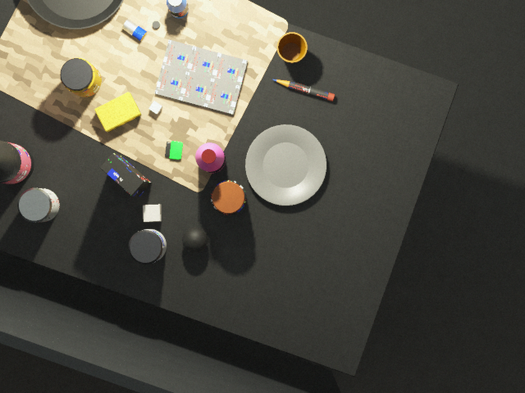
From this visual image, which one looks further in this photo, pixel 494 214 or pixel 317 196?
pixel 494 214

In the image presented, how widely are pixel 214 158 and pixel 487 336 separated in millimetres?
1214

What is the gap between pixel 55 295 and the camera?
3056mm

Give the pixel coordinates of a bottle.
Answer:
[210,157]

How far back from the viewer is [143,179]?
2.715m

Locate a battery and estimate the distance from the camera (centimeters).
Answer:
(134,29), 285.6 centimeters

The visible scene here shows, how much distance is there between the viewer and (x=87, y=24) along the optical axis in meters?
2.849

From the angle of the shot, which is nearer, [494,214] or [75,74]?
[75,74]

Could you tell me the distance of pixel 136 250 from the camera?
277.0 cm

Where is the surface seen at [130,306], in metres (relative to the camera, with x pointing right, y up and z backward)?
(-0.345, -0.287, -3.387)

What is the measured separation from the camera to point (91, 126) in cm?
288.0

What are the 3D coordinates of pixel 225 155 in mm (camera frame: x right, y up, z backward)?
(-82, 89, -2855)

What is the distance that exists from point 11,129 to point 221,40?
50.5 centimetres

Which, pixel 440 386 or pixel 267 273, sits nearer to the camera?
pixel 267 273

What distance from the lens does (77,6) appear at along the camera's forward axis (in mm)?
2879

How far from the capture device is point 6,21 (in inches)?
113.54

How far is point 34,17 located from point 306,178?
2.295ft

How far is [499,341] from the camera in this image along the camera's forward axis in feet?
11.695

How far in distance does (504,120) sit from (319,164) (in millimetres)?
896
